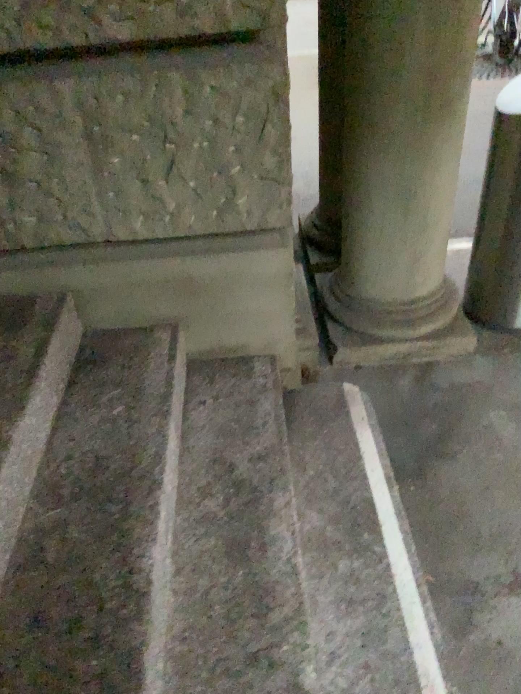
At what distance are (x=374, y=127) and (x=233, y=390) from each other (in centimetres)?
99

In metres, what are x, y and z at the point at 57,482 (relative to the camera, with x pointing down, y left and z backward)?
(0.34, 0.48, -1.37)

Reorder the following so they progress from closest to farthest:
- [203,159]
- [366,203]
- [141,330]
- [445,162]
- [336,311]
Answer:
1. [203,159]
2. [141,330]
3. [445,162]
4. [366,203]
5. [336,311]

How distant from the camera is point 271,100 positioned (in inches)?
56.9

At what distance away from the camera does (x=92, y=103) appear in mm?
1430

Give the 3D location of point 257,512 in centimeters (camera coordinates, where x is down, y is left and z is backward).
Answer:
(44, 0, -146)

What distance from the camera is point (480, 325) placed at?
243 cm

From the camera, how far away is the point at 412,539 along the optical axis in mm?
1684

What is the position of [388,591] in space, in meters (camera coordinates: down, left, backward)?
(0.63, -0.32, -1.44)

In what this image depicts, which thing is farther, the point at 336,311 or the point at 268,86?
the point at 336,311

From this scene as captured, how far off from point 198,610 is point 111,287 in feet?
3.15

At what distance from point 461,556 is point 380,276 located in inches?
41.4

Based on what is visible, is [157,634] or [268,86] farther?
[268,86]

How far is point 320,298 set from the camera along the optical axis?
2.44 metres

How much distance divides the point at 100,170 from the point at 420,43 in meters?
1.03

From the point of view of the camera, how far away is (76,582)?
1.17 meters

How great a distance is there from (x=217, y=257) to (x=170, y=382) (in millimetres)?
400

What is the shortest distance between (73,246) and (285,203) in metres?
0.63

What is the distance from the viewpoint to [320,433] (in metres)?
1.86

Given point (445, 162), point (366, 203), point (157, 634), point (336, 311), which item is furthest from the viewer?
point (336, 311)

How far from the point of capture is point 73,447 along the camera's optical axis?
145 centimetres

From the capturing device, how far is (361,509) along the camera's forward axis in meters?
1.63

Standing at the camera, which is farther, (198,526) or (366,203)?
(366,203)
